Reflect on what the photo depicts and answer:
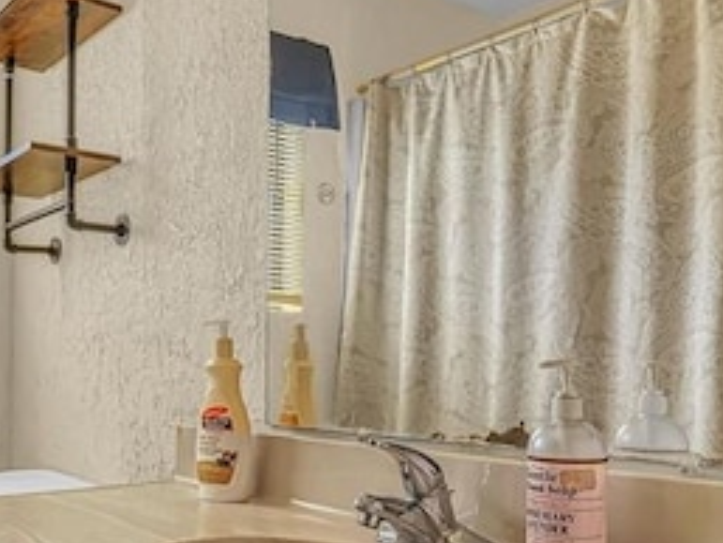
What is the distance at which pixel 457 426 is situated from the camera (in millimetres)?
1085

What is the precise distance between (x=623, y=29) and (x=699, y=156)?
0.58 ft

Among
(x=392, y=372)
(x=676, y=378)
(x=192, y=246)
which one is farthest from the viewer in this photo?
(x=192, y=246)

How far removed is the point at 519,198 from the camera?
1.08 meters

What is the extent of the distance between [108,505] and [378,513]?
43cm

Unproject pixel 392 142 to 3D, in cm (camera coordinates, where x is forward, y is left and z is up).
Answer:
(122, -3, 18)

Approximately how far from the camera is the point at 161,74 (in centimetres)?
161

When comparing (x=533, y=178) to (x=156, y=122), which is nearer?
(x=533, y=178)

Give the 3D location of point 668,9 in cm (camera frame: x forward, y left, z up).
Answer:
(99, -31, 27)

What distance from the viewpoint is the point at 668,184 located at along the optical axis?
0.97 metres

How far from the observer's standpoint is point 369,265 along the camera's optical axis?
122 centimetres

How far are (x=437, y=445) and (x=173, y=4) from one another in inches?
40.7

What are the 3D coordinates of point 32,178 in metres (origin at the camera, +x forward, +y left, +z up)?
(1.82, 0.79, 0.23)

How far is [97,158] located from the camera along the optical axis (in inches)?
65.8

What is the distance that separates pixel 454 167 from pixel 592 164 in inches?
7.5

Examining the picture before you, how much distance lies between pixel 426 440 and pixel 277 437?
264mm

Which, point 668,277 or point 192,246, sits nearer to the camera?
point 668,277

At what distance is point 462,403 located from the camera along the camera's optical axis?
1088mm

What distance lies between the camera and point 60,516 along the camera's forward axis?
1.02 meters

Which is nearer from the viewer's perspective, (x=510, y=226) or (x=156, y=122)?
(x=510, y=226)

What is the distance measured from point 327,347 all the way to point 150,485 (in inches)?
15.4

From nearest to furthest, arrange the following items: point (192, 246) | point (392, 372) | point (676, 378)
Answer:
point (676, 378), point (392, 372), point (192, 246)

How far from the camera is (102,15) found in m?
1.74
